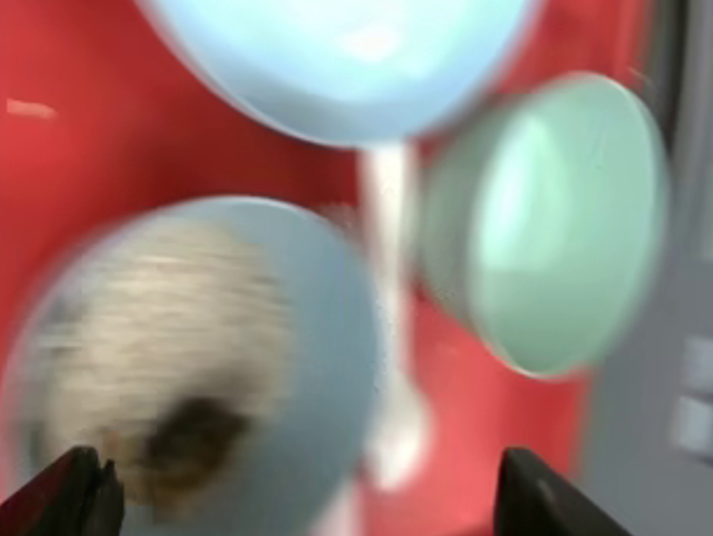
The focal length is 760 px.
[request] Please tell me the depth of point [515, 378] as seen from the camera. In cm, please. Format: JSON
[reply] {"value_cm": 37.4}
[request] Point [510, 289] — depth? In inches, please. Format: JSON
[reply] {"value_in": 13.6}
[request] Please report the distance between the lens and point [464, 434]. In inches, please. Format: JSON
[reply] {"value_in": 14.1}
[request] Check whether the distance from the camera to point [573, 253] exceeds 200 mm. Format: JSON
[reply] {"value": true}
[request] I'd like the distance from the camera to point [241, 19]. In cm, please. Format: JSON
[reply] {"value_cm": 23.8}
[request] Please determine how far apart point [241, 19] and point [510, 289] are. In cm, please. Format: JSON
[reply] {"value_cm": 17.4}
